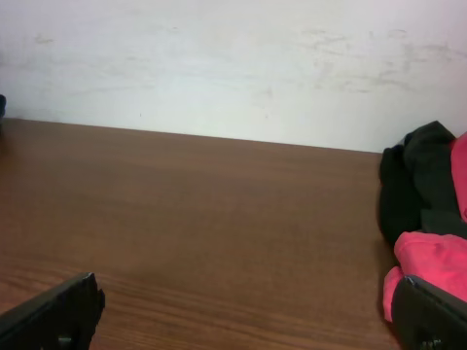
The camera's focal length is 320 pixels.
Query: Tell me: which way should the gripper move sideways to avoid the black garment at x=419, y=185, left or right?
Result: left
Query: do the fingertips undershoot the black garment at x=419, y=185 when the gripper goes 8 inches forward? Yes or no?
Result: Yes.
